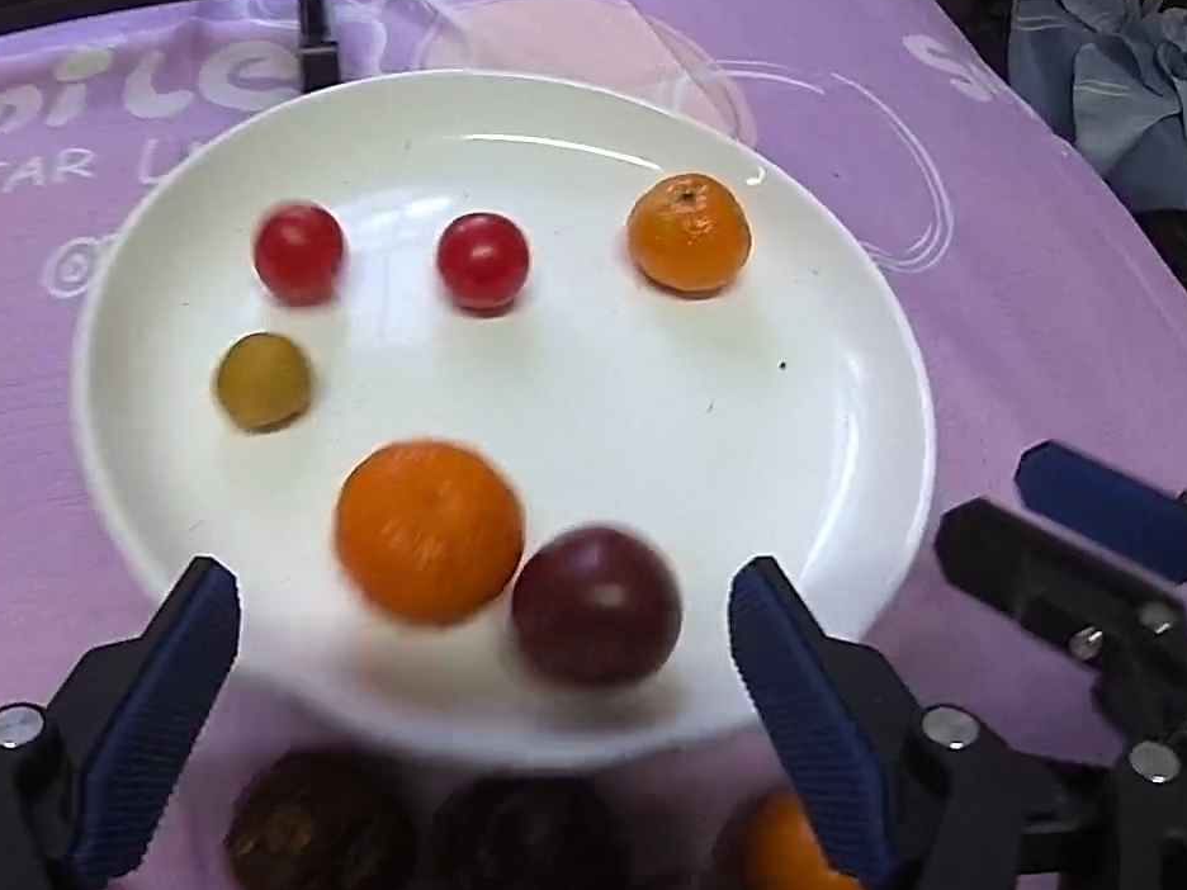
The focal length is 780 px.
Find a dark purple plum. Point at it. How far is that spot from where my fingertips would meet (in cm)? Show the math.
Where the fingertips would meet: pixel (480, 574), depth ≈ 13.1 cm
Dark purple plum: pixel (596, 609), depth ≈ 15.9 cm
Ahead = object depth - fingertip depth = 15.9 - 13.1 = 2.8 cm
Right of the fingertips ≈ 2.4 cm
Down from the fingertips ≈ 1.6 cm
Total distance = sqrt(ahead^2 + right^2 + down^2) = sqrt(2.8^2 + 2.4^2 + 1.6^2) = 4.0 cm
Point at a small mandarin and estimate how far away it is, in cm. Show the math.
Location: (687, 235)
Opposite edges: (651, 186), (727, 288)
Size in the image = sqrt((727 - 651)^2 + (288 - 186)^2) = 127 px
True size ≈ 4.3 cm
Depth = focal length * true size / size in the image = 780 * 4.3 / 127 = 26.4 cm
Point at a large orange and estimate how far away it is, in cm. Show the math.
Location: (428, 529)
Opposite edges: (370, 456), (486, 605)
Size in the image = sqrt((486 - 370)^2 + (605 - 456)^2) = 189 px
True size ≈ 4.3 cm
Depth = focal length * true size / size in the image = 780 * 4.3 / 189 = 17.7 cm
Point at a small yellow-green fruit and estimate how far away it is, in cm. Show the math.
Location: (263, 380)
Opposite edges: (219, 405), (308, 360)
Size in the image = sqrt((308 - 219)^2 + (405 - 360)^2) = 100 px
True size ≈ 2.8 cm
Depth = focal length * true size / size in the image = 780 * 2.8 / 100 = 21.8 cm
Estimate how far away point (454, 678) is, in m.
0.176
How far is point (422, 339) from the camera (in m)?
0.246
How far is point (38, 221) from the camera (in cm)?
26.5
